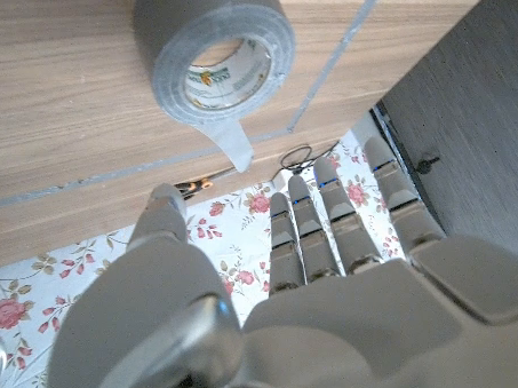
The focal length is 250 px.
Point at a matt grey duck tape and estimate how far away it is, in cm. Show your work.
Pixel: (209, 92)
Endpoints: (151, 85), (280, 85)
Size in pixels = 280 - 151 = 129 px
True size: about 12.3 cm
Distance = focal length * true size / size in pixels = 250 * 12.3 / 129 = 23.8 cm
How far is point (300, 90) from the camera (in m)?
0.389
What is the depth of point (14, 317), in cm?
52.5
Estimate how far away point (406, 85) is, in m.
1.639
